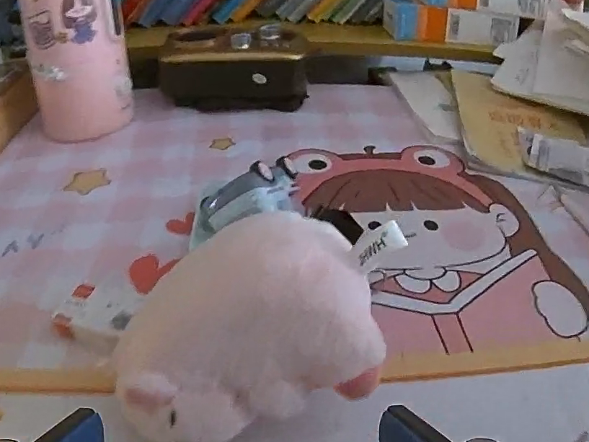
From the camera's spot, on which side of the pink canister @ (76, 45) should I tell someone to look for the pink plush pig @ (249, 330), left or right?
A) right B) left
A) right
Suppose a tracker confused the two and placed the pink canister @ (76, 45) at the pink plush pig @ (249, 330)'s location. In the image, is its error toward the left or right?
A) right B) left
A) right
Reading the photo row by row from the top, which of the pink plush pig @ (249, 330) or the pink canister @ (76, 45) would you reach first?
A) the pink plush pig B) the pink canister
B) the pink canister
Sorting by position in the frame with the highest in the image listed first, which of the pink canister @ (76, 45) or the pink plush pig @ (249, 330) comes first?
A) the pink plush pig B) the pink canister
B) the pink canister
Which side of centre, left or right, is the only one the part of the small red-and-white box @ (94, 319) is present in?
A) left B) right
A) left
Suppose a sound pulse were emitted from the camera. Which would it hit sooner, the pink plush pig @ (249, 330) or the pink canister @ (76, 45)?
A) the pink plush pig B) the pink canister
A) the pink plush pig
